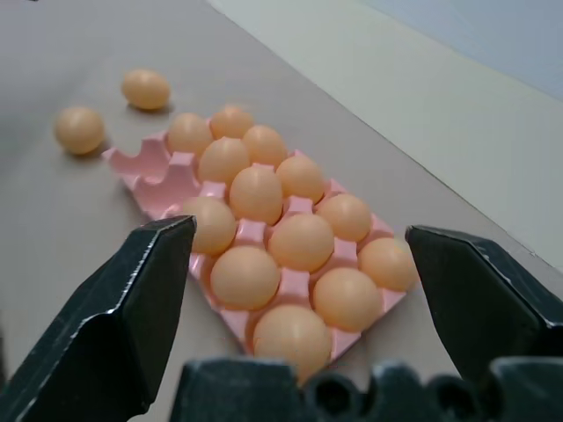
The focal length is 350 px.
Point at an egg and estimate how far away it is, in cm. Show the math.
Location: (292, 334)
Endpoints: (260, 320), (328, 360)
Apparent span = √((328 - 260)² + (360 - 320)²) = 79 px
Actual span ≈ 4.2 cm
Depth = focal length · actual span / apparent span = 350 · 4.2 / 79 = 18.6 cm
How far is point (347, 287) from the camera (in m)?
0.207
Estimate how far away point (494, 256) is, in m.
0.069
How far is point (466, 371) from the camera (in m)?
0.074
